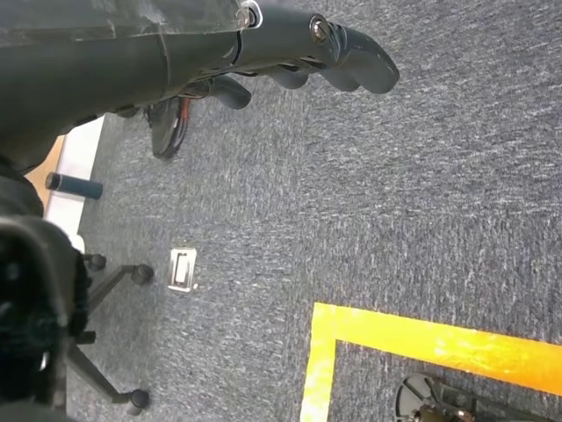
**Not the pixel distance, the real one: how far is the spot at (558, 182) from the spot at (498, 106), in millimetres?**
around 129 millimetres

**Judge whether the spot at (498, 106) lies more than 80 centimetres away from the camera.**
no

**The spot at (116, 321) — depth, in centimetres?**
around 108.2 centimetres

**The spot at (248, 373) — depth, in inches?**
around 27.3 inches

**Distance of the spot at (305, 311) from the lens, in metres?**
around 0.632 metres

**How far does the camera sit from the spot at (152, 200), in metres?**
around 1.067 metres

